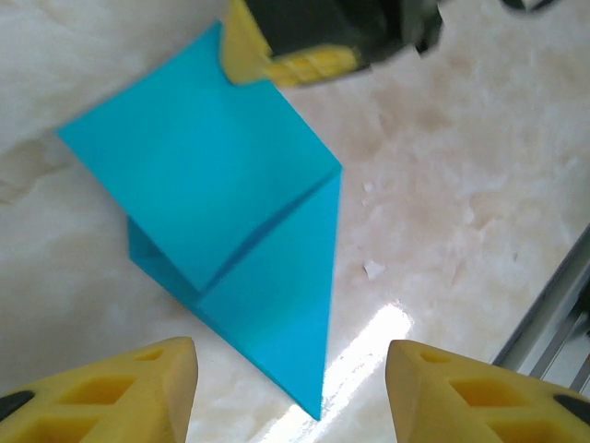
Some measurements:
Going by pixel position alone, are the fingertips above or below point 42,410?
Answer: above
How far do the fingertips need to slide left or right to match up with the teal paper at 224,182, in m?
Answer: 0.033 to the left
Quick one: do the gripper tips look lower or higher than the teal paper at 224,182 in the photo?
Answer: lower
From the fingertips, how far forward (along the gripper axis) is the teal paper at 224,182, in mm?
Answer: 96
